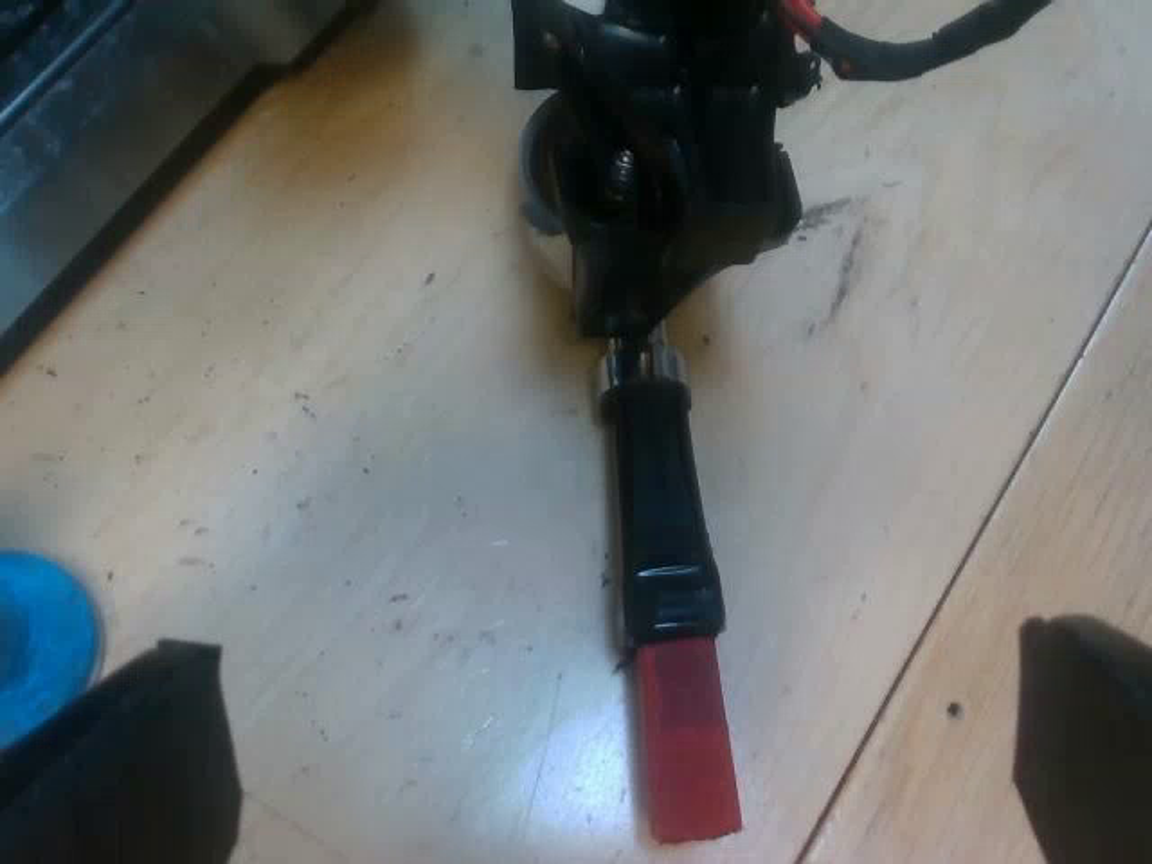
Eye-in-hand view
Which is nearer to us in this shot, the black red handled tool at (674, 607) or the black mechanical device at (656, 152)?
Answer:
black mechanical device
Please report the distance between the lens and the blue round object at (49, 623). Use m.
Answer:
0.273
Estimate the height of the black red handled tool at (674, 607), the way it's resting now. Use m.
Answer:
0.030
